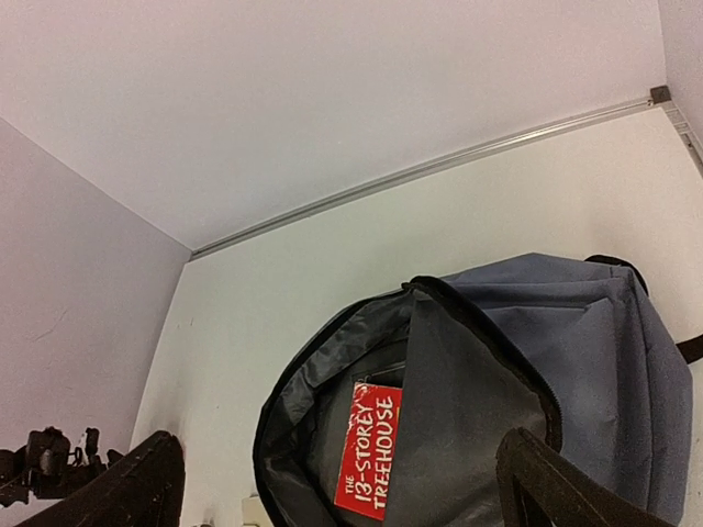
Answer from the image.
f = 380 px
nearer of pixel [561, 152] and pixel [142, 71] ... Pixel [561, 152].
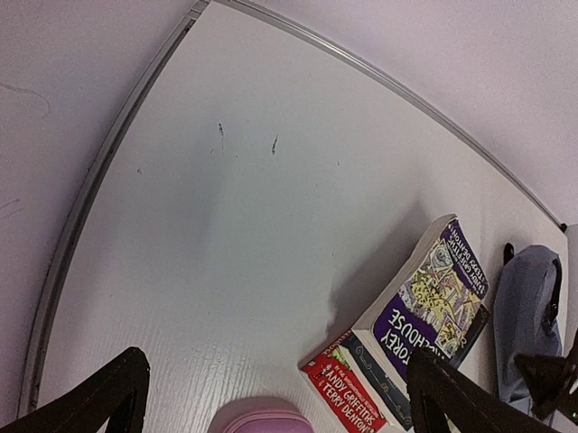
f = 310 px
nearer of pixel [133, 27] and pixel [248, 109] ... Pixel [133, 27].
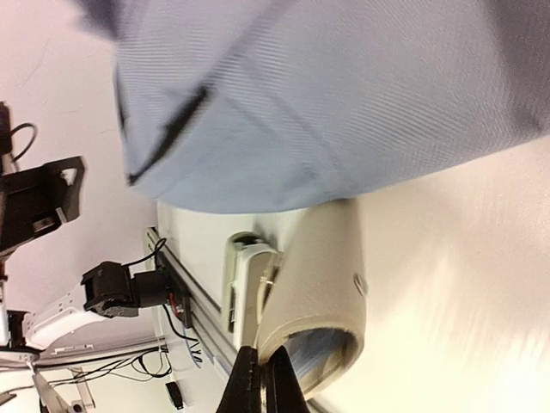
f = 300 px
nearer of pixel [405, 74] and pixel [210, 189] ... Pixel [405, 74].
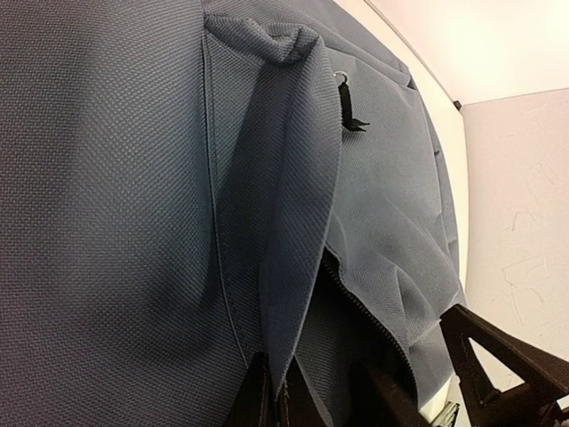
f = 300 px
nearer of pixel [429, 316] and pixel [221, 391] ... Pixel [221, 391].
